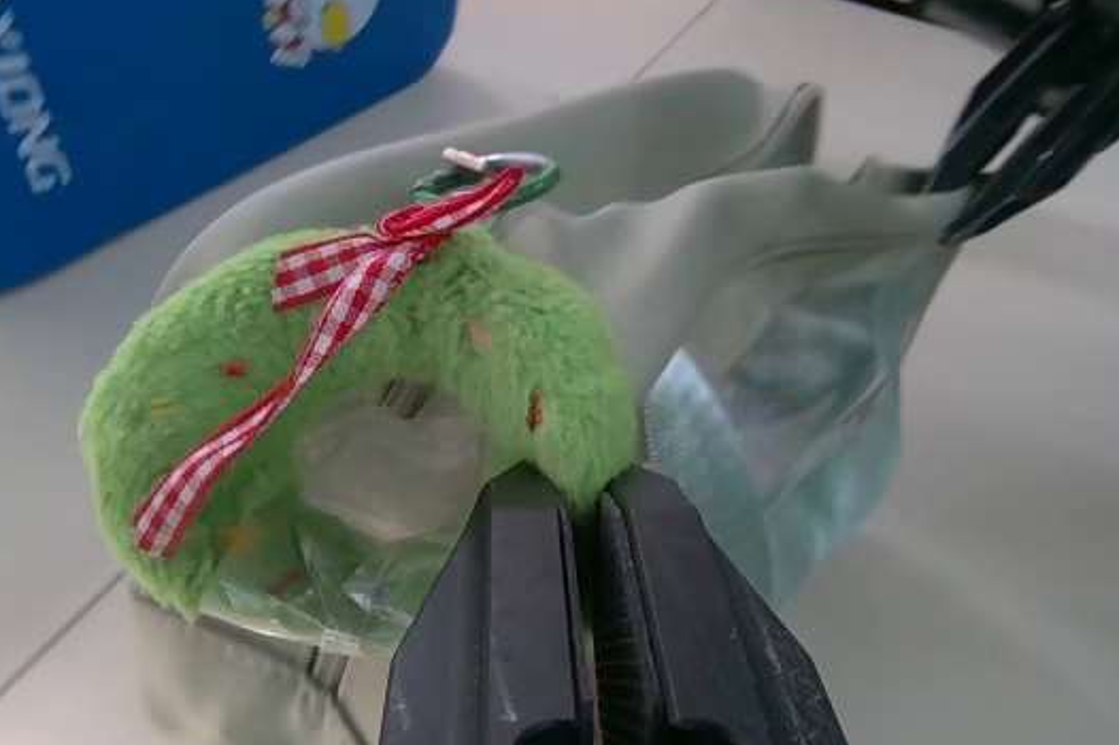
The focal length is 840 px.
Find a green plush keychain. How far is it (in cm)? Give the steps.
Location: (309, 318)
Endpoints: (93, 477), (603, 320)
Apparent span = sqrt((603 - 93)**2 + (477 - 320)**2) = 534 px
Real span ~ 6.3 cm
Depth = focal length * real span / apparent span = 840 * 6.3 / 534 = 9.9 cm
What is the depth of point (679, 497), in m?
0.08
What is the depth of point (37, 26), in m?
0.32
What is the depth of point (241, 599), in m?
0.11
